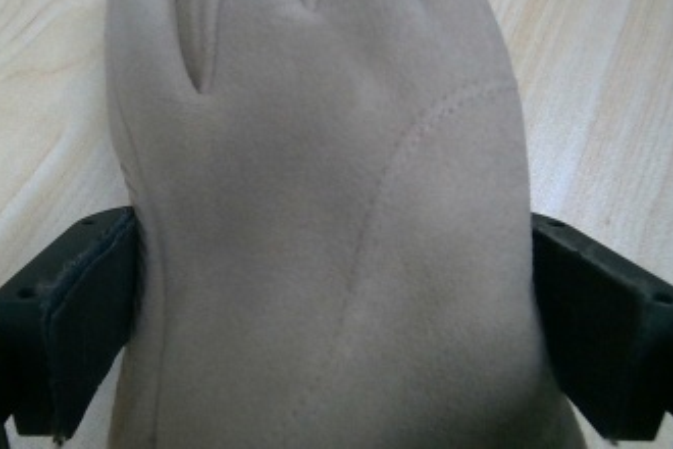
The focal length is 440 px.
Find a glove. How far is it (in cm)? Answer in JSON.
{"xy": [323, 164], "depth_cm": 8.2}
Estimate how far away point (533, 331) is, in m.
0.077
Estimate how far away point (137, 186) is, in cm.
9.2
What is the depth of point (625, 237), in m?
0.111
